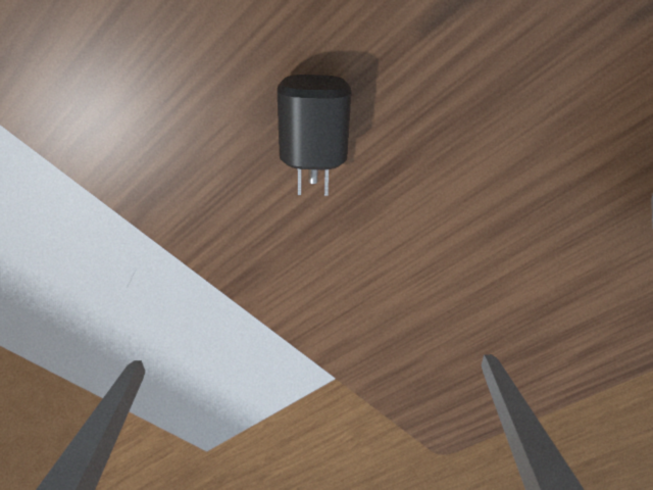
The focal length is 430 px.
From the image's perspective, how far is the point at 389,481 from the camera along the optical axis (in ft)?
6.464

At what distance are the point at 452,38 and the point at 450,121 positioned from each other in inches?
1.47

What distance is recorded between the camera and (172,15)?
0.593 ft

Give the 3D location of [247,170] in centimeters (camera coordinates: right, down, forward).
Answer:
(-4.1, -3.8, 22.2)

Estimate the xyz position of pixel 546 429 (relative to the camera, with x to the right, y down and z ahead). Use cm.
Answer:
(89.3, 74.8, 174.8)

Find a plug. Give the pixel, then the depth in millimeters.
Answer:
(313, 124), 178 millimeters

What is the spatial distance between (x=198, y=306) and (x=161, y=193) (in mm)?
83

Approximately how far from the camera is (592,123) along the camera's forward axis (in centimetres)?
21.0

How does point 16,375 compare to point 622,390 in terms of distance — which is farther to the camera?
point 622,390

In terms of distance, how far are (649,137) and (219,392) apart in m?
0.315

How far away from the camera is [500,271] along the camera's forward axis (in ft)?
0.861

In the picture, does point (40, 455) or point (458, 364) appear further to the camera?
point (40, 455)

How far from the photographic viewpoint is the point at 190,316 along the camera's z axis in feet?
0.926

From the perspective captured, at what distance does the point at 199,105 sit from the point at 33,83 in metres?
0.074

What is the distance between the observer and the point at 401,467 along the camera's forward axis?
1.900m

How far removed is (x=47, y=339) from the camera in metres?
0.292

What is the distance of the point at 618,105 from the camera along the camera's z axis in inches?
8.08
